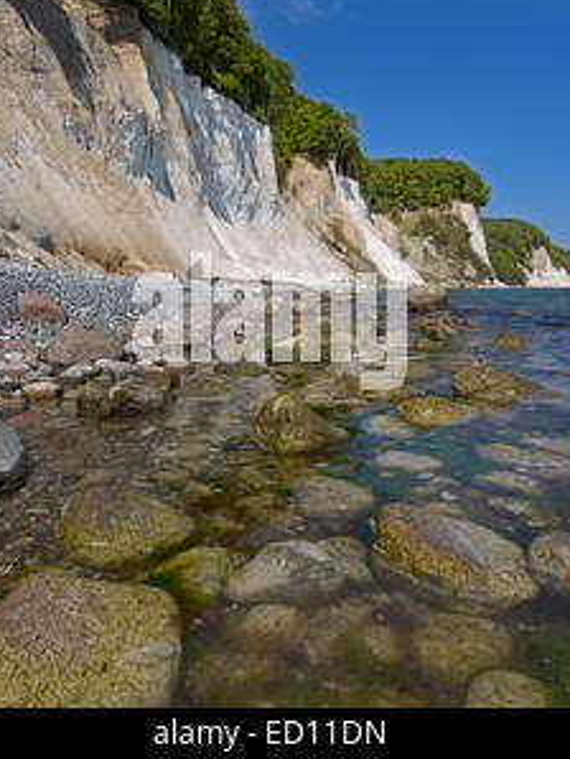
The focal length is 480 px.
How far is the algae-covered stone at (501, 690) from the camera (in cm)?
204.1
